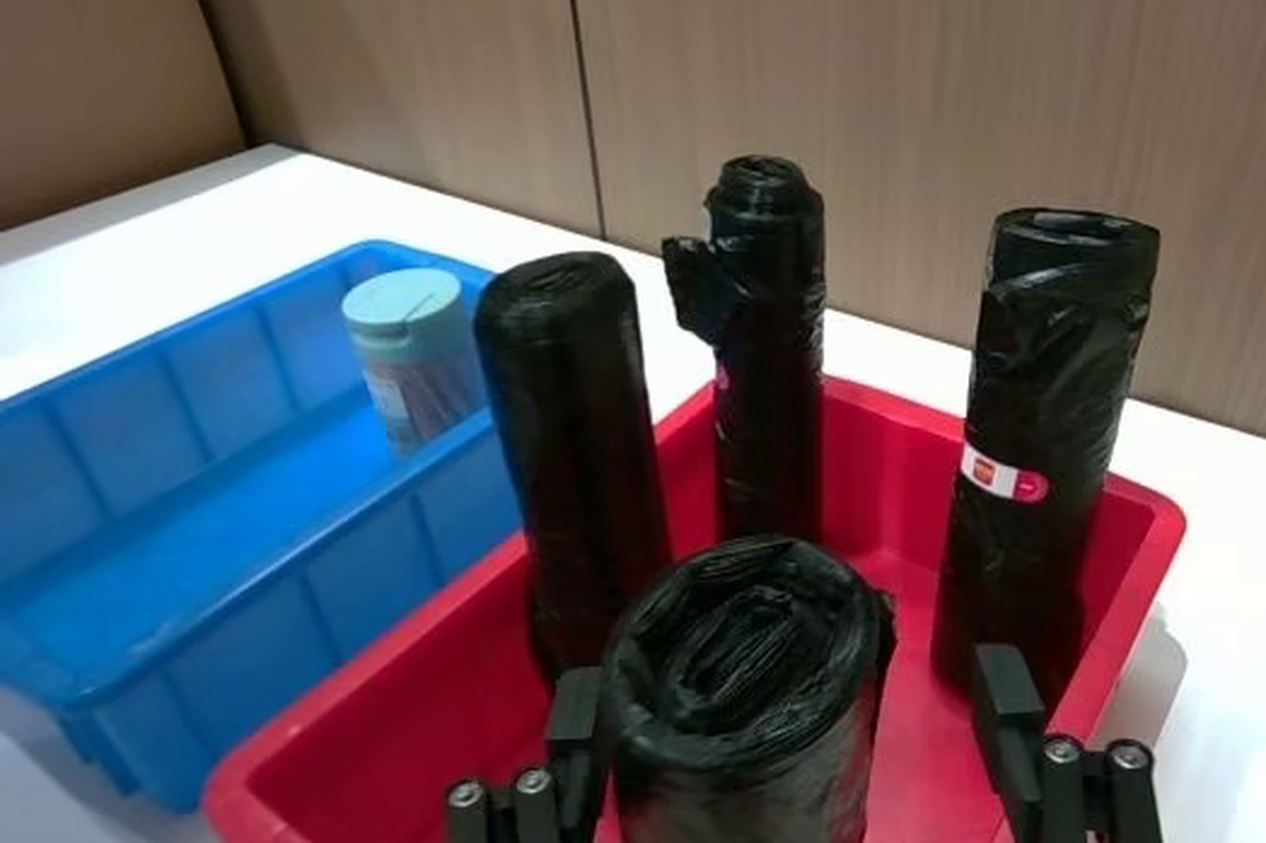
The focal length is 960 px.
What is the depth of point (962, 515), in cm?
29.9
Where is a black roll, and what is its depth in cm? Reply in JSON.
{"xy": [742, 677], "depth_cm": 14.5}
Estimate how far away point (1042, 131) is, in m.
0.446
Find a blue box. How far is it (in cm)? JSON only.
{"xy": [218, 527], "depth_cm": 41.1}
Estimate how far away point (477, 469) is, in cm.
35.9
